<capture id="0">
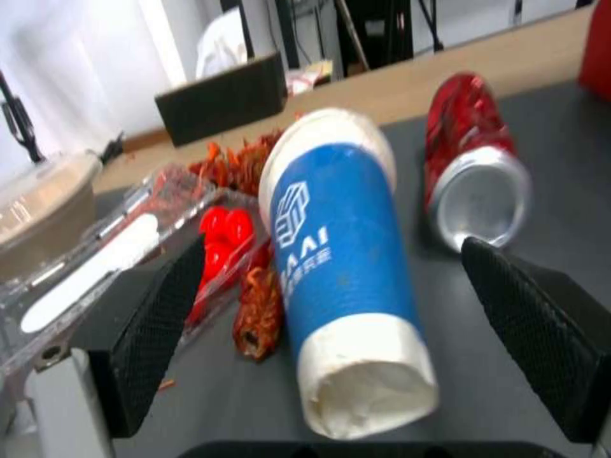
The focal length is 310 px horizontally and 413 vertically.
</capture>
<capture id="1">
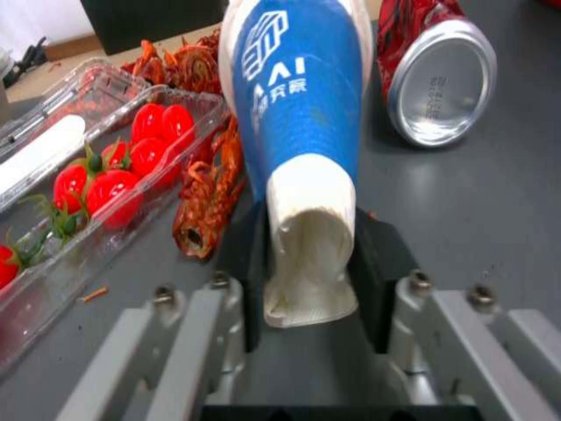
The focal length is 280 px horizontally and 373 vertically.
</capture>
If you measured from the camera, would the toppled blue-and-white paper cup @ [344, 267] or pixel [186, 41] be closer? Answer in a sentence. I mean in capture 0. For the toppled blue-and-white paper cup @ [344, 267] versus pixel [186, 41], closer to the camera is the toppled blue-and-white paper cup @ [344, 267].
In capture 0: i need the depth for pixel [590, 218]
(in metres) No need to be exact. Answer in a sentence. Pixel [590, 218] lies at roughly 0.20 metres from the camera.
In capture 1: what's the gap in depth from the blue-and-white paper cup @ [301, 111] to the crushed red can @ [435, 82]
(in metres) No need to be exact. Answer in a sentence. The depth of the crushed red can @ [435, 82] minus the depth of the blue-and-white paper cup @ [301, 111] comes out to 0.06 metres.
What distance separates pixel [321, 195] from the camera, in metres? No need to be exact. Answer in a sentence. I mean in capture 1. Relative to the camera, pixel [321, 195] sits at a depth of 0.09 metres.
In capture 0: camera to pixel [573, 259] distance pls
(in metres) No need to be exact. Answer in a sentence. By my estimate, pixel [573, 259] is 0.18 metres from the camera.
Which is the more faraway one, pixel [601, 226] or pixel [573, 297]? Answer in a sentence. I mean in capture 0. Of pixel [601, 226] and pixel [573, 297], the more distant from the viewpoint is pixel [601, 226].
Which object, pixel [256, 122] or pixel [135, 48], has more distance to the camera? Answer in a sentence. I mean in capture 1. Between pixel [256, 122] and pixel [135, 48], the one lying at greater depth is pixel [135, 48].
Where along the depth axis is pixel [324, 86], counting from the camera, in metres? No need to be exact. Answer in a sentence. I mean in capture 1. From the lens, pixel [324, 86] is about 0.10 metres away.
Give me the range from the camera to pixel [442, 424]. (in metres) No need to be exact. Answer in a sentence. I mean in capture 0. Seen from the camera, pixel [442, 424] lies at a depth of 0.14 metres.
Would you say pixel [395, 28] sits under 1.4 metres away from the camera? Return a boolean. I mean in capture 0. false
